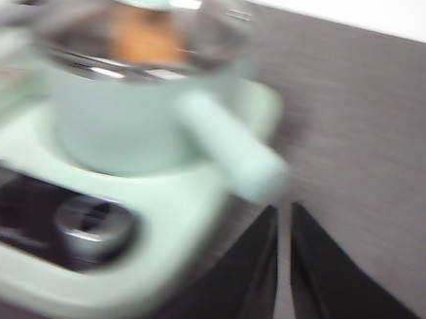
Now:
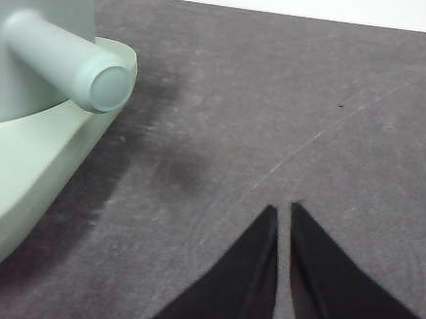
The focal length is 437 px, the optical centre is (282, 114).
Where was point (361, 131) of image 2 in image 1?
out of view
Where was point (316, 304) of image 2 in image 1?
on the gripper
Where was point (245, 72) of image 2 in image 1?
[369, 112]
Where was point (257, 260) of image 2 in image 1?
on the gripper
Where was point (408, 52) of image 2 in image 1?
out of view
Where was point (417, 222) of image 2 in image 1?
out of view
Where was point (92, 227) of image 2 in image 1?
hidden
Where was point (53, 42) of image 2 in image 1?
[222, 133]
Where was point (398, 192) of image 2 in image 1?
out of view
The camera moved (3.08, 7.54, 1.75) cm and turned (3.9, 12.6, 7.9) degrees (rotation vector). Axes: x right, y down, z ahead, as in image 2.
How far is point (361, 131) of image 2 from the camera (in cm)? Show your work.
In image 1: out of view, so can't triangulate
Depth by eye ≈ 42.2 cm
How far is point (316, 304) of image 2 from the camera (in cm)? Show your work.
In image 1: it moves with the camera, so can't triangulate
Depth by eye ≈ 7.9 cm
